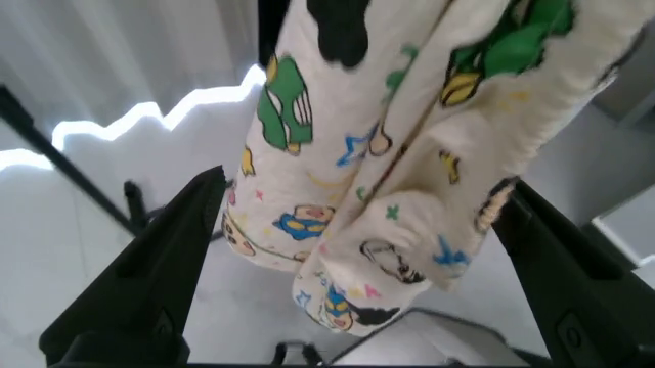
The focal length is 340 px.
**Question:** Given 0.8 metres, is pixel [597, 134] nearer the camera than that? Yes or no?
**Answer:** no

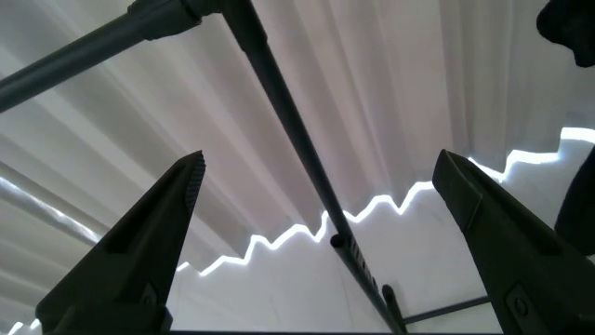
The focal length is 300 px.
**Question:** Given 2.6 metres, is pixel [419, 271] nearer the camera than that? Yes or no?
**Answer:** yes

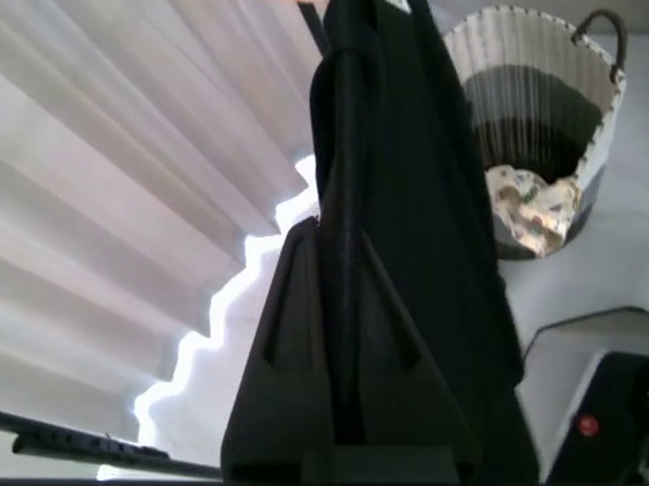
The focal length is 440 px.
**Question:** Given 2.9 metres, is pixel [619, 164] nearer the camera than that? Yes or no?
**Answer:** yes

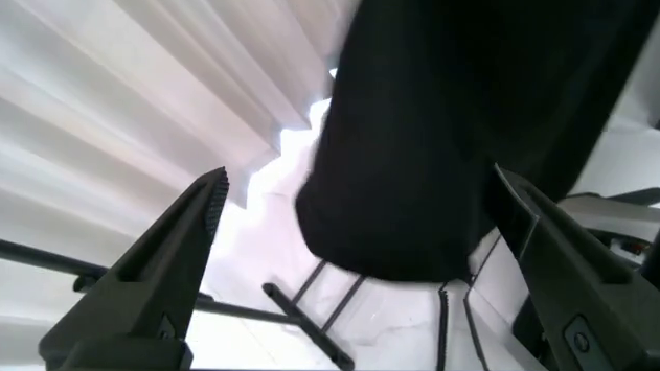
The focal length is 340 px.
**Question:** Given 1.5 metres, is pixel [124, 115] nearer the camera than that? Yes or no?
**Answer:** yes

